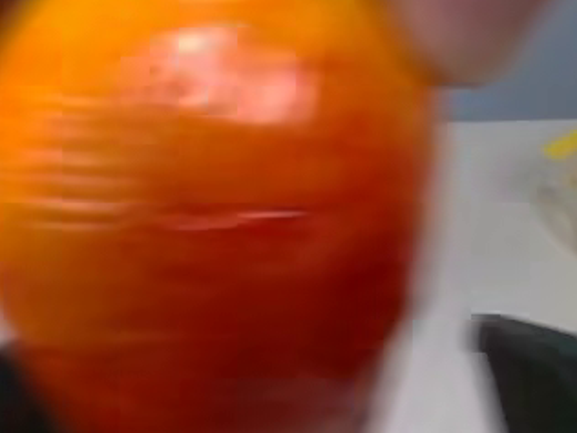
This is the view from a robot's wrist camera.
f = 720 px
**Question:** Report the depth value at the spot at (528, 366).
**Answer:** Approximately 0.087 meters.

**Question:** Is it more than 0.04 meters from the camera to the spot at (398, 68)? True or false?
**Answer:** True.

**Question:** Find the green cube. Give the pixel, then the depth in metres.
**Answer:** Not in the image.

